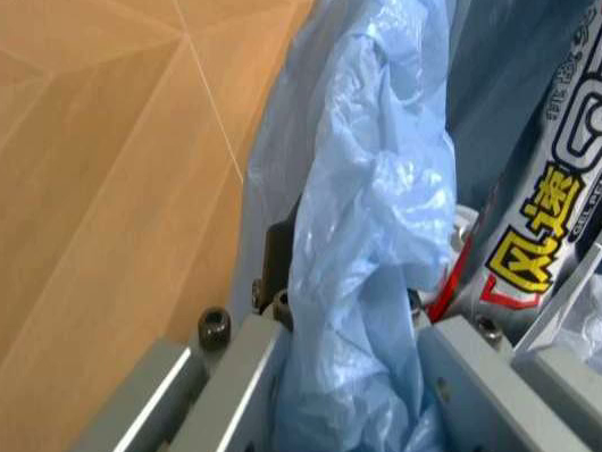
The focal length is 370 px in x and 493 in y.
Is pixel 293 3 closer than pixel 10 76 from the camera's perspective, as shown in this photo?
No

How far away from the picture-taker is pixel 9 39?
54.6cm

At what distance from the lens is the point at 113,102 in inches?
21.11

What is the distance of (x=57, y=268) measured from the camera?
0.44 metres

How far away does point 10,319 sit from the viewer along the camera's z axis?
414 millimetres

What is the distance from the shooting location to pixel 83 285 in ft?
1.44

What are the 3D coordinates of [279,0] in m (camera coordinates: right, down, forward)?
(-0.040, -0.313, 0.673)

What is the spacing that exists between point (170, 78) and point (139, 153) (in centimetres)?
11.4

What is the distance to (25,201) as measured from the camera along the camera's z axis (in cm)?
46.2

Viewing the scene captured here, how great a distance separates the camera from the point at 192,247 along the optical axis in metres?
0.48

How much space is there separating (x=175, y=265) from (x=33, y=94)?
29.5 centimetres

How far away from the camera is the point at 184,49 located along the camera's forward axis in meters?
0.59

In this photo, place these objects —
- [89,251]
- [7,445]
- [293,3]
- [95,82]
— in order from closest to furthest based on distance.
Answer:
[7,445] < [89,251] < [95,82] < [293,3]

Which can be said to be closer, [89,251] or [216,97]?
[89,251]

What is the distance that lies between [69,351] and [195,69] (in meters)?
0.35

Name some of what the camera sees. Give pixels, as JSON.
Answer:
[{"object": "long silvery wrapper", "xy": [569, 215]}]

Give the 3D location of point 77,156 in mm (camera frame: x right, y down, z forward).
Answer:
(-308, -72, 496)

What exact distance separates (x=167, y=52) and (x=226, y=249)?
0.920 ft
